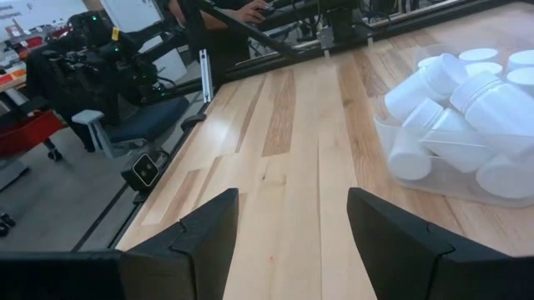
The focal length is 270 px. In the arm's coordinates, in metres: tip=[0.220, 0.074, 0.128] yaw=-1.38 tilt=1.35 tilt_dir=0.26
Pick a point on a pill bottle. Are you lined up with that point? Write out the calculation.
Pill bottle: at (494, 104)
Where the gripper would land, going straight down: below the image
Error right in the image: about 0.157 m
Error up in the image: about 0.115 m
Image right, in the arm's axes = (cos(yaw), sin(yaw)) = (cos(-1.38), sin(-1.38)) = (0.190, -0.982)
Image up, in the arm's axes = (-sin(yaw), cos(yaw)) = (0.982, 0.190)
Move = error right * image right + error up * image up = 0.157 * (0.190, -0.982) + 0.115 * (0.982, 0.190) = (0.143, -0.132) m
Target = tip + move = (0.220, 0.074) + (0.143, -0.132) = (0.363, -0.058) m
Distance to move = sqrt(0.143^2 + (-0.132)^2) = 0.195 m
Lined up (within 0.02 m)? 0.195 >= 0.02, so no
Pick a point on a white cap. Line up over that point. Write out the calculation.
White cap: at (465, 91)
Where the gripper would land, going straight down: below the image
Error right in the image: about 0.151 m
Error up in the image: about 0.142 m
Image right, in the arm's axes = (cos(yaw), sin(yaw)) = (cos(-1.38), sin(-1.38)) = (0.190, -0.982)
Image up, in the arm's axes = (-sin(yaw), cos(yaw)) = (0.982, 0.190)
Move = error right * image right + error up * image up = 0.151 * (0.190, -0.982) + 0.142 * (0.982, 0.190) = (0.168, -0.121) m
Target = tip + move = (0.220, 0.074) + (0.168, -0.121) = (0.388, -0.047) m
Distance to move = sqrt(0.168^2 + (-0.121)^2) = 0.207 m
Lined up already (within 0.02 m)? 0.207 >= 0.02, so no
